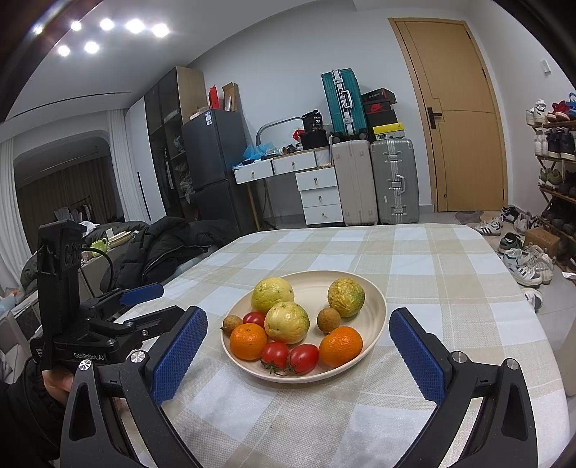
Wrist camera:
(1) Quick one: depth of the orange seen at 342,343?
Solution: Relative to the camera, the orange seen at 342,343 sits at a depth of 185 millimetres.
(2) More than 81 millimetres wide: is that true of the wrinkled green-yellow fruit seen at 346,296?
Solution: No
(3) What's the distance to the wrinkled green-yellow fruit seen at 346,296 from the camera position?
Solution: The distance between the lens and the wrinkled green-yellow fruit seen at 346,296 is 243 millimetres.
